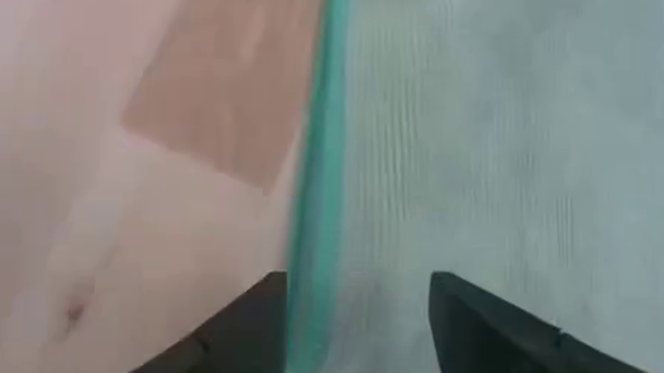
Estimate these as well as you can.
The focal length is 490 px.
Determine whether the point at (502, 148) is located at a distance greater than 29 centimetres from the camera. No
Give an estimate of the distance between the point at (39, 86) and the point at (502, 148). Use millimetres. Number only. 139
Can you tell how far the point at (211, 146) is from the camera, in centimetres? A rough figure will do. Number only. 13
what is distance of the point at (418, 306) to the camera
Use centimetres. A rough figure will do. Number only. 14
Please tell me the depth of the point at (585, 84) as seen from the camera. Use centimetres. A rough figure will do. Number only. 18
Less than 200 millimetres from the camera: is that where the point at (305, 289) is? Yes
